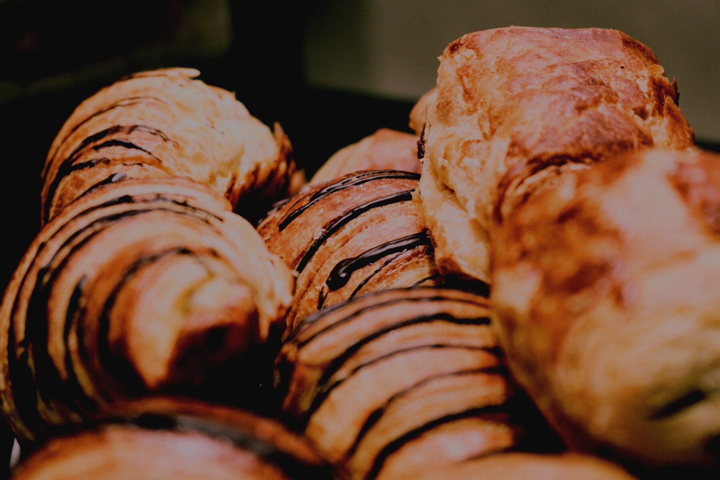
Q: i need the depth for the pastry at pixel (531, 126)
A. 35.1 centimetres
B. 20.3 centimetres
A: B.
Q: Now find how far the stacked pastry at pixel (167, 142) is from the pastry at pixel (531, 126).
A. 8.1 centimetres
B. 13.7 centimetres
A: B.
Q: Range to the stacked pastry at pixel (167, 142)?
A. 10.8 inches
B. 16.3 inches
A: A.
